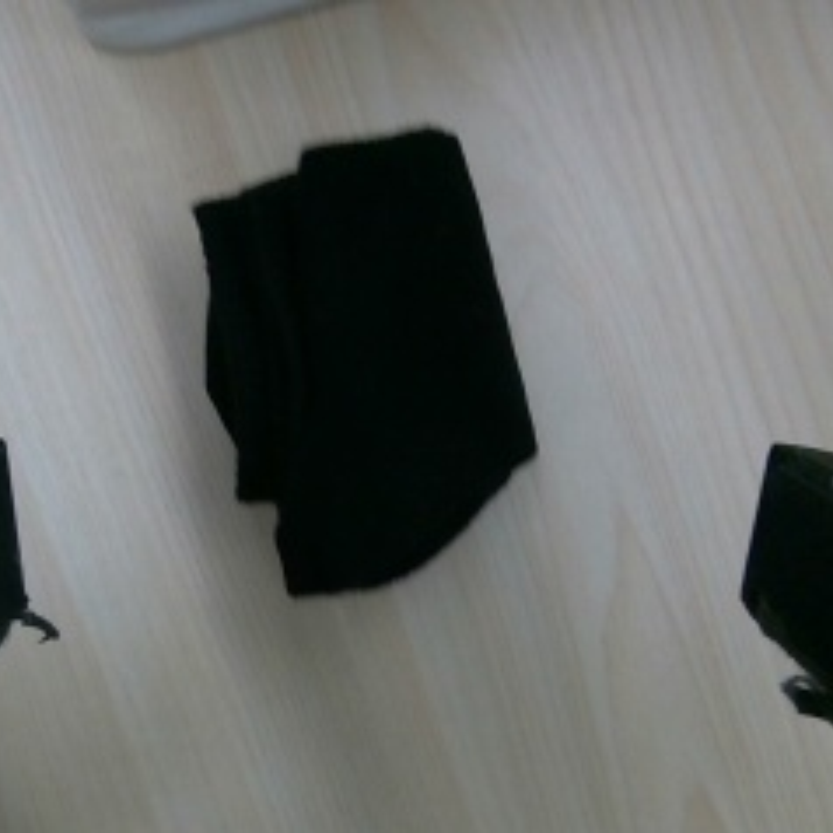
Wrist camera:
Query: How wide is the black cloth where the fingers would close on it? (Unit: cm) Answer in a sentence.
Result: The physical width of the black cloth comes out to 8.0 cm.
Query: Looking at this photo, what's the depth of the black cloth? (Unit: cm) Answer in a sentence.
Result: The z-distance from the camera to the black cloth is 19.1 cm.
